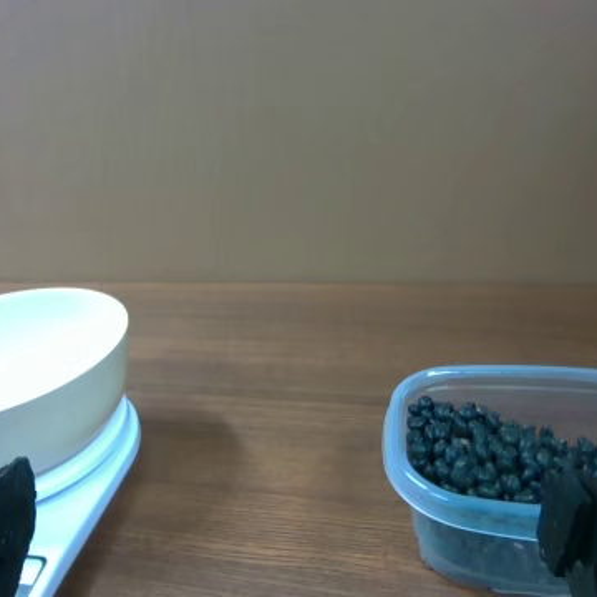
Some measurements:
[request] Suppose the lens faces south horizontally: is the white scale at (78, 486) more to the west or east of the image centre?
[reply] east
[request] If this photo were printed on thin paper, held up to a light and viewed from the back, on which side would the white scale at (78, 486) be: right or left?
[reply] right
